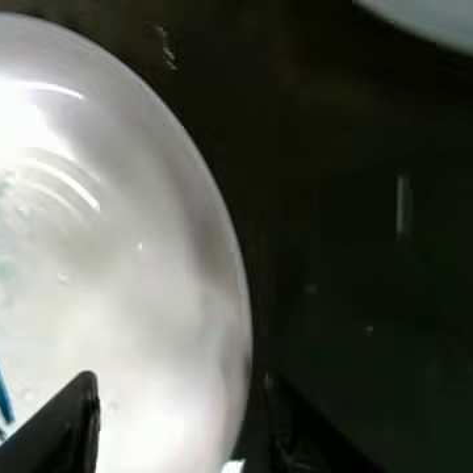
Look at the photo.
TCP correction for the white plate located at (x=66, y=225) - Left 3.8 centimeters / up 1.5 centimeters
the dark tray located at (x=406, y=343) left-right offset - Right 6.1 centimeters
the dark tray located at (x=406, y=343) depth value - 11.3 centimeters
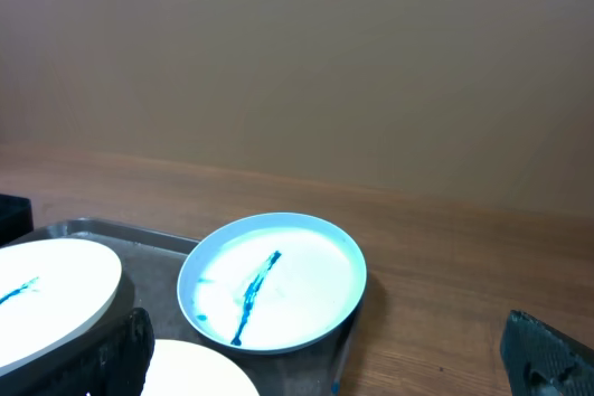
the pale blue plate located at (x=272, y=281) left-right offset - Left 5.8 centimeters
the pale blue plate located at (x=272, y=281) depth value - 36.9 centimeters
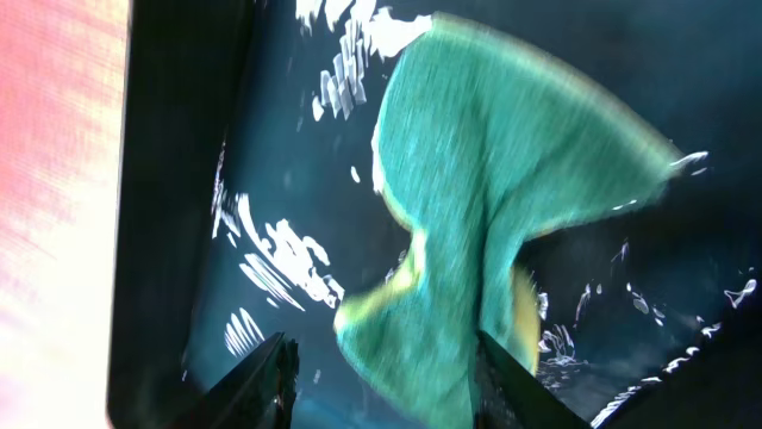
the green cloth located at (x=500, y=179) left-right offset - Right 2.9 centimeters
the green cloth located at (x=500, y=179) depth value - 9.2 centimeters
